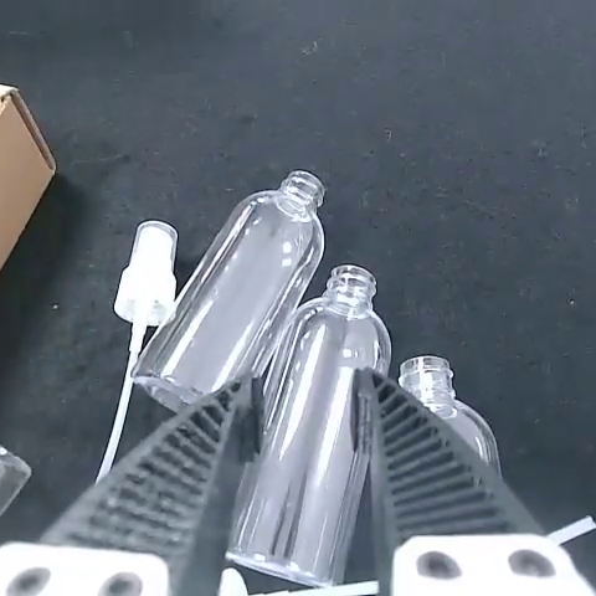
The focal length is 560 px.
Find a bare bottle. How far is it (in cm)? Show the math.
Pixel: (426, 375)
Endpoints: (409, 359), (494, 437)
Apparent size = sqrt((494 - 409)^2 + (437 - 359)^2) = 115 px
Physical size: about 3.7 cm
Depth = focal length * physical size / apparent size = 560 * 3.7 / 115 = 18.0 cm
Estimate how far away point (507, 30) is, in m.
0.284
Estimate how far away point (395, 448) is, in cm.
10.4
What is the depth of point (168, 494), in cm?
9.3
